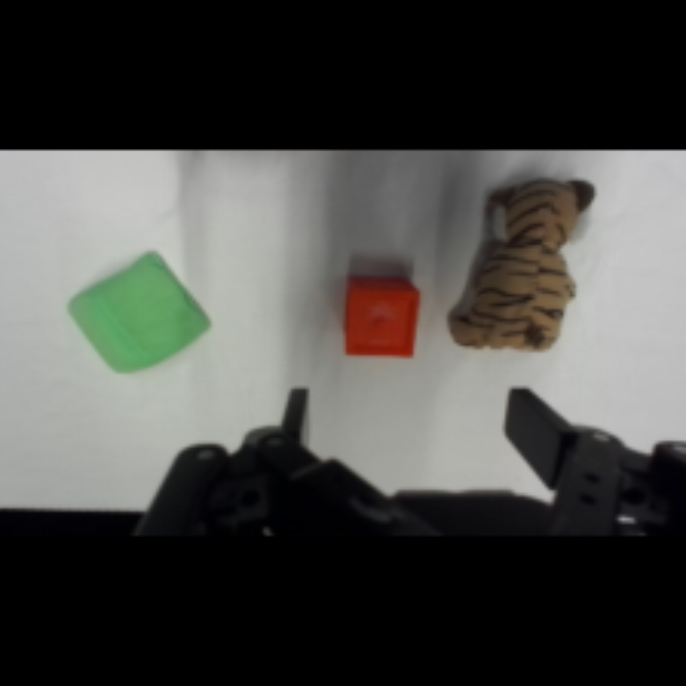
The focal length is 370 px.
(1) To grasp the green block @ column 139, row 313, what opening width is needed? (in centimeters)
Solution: 9.3
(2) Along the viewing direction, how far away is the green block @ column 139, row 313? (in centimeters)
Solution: 31.3
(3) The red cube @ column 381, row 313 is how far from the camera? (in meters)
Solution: 0.292
